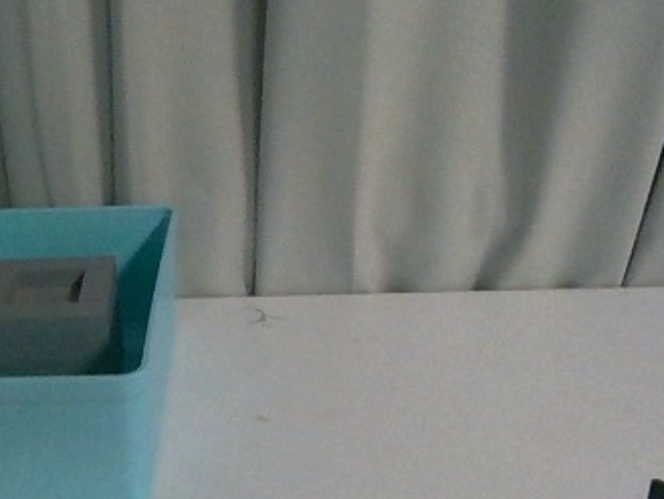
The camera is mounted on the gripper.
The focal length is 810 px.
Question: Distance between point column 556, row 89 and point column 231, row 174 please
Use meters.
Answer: 0.257m.

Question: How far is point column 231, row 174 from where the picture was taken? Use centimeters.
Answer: 65.2cm.

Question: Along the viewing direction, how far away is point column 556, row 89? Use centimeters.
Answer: 65.3cm.

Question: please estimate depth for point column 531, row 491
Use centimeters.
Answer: 49.5cm.

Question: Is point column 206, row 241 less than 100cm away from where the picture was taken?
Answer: Yes.

